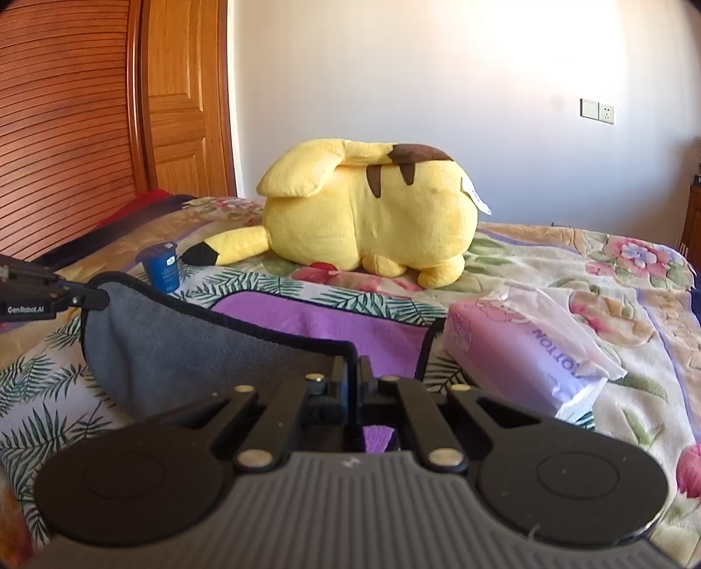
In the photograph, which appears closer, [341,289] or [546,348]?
[546,348]

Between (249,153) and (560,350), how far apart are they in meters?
1.923

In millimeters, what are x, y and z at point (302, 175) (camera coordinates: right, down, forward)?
(-80, -179, 499)

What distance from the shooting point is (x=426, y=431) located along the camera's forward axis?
0.065 meters

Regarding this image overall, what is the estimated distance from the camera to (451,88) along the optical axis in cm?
118.8

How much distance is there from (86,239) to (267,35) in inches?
58.49

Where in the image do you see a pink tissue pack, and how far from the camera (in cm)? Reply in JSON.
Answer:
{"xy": [526, 355], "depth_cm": 22.8}

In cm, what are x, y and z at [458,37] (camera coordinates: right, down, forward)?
(46.8, -109.1, 105.0)

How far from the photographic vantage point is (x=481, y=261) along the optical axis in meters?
0.564

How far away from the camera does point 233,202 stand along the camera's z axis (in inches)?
36.14

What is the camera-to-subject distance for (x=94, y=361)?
0.202 meters

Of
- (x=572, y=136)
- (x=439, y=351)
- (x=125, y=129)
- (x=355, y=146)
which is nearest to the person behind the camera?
(x=439, y=351)

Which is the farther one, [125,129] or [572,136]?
[572,136]

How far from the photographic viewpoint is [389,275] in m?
0.530

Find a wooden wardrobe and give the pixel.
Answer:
(88,110)

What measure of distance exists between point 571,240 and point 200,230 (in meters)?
0.869

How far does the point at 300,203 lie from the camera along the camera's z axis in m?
0.519

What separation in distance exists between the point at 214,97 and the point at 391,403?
1.952m

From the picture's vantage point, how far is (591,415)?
226 mm

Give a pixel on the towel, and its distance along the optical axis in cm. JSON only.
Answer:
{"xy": [184, 350], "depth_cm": 18.5}
